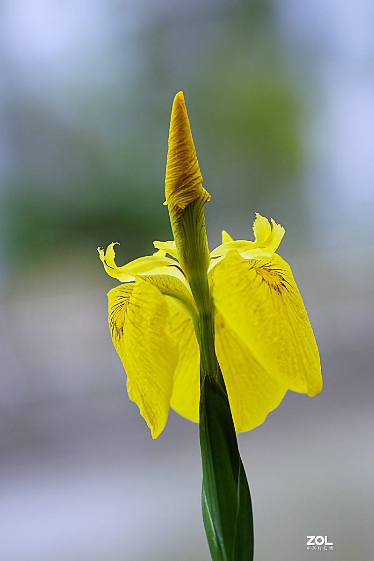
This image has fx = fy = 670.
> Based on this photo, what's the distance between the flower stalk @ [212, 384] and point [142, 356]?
~2.9 centimetres
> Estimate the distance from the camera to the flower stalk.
~24.5 centimetres
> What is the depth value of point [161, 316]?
~25.5 centimetres
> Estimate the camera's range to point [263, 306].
~24.4 centimetres
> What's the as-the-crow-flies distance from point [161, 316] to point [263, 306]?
~3.9 centimetres
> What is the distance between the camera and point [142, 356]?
~25.3 centimetres
